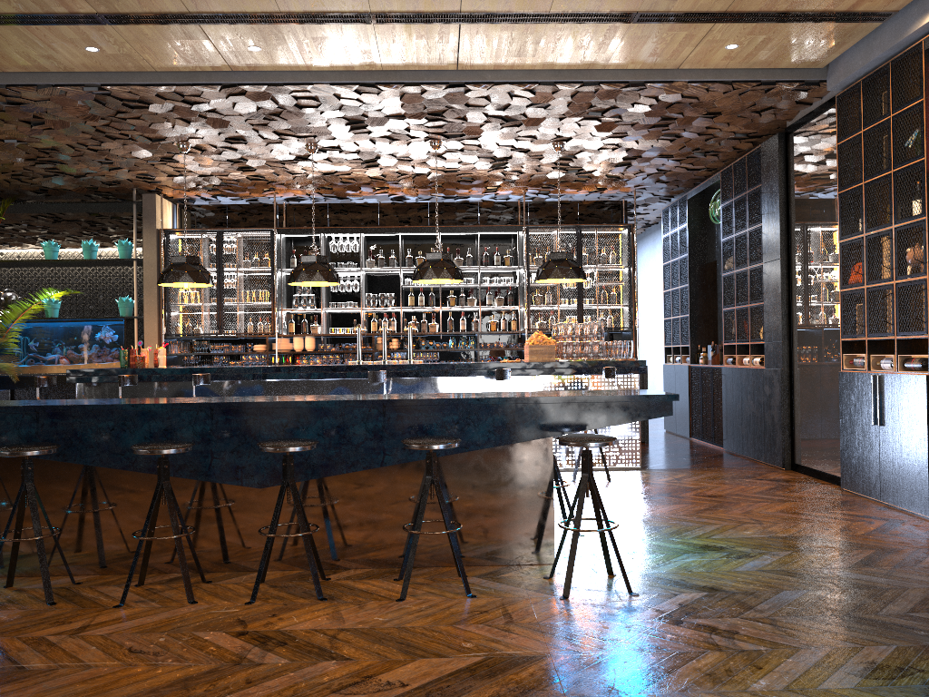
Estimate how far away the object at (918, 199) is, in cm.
618.3
